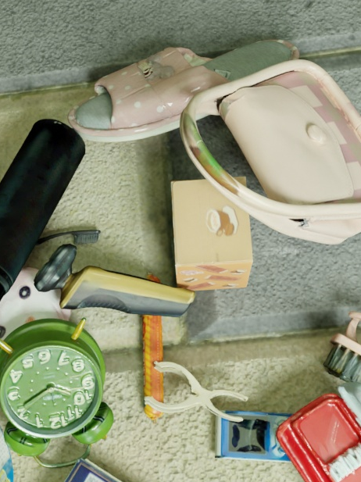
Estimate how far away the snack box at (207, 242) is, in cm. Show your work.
Edge pixels: (203, 179), (202, 290)
Real span ≈ 11.7 cm
Span in pixels = √((203 − 202)² + (290 − 179)²) = 111 px
Focal length ≈ 720 px
Depth = focal length × real span ÷ span in pixels = 720 × 11.7 ÷ 111 = 75.9 cm
